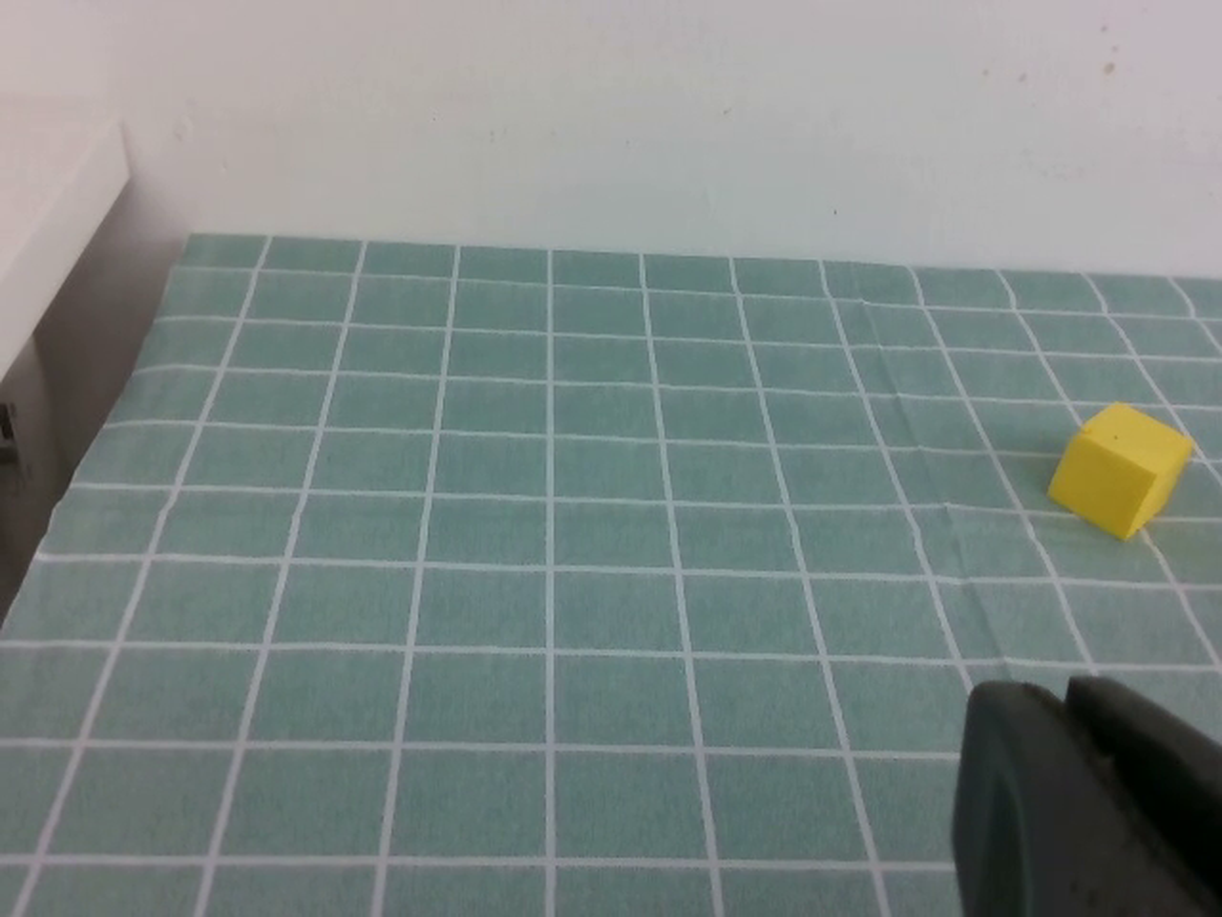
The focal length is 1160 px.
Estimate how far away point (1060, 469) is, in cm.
48.3
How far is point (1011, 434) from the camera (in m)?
0.529
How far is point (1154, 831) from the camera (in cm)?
8.5
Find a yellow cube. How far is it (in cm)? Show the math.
Location: (1117, 472)
Edge pixels: (1091, 520), (1148, 417)
Size in pixels = sqrt((1148 - 1091)^2 + (520 - 417)^2) = 118 px
True size: about 4.8 cm
Distance from the camera = focal length * true size / size in pixels = 1160 * 4.8 / 118 = 47.2 cm
